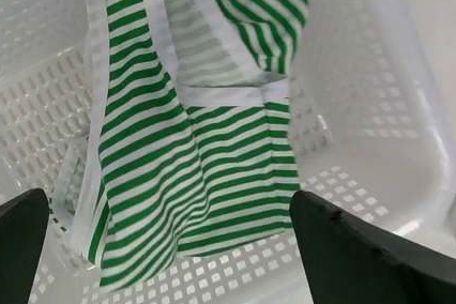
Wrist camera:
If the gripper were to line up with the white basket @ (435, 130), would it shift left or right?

I'm going with right.

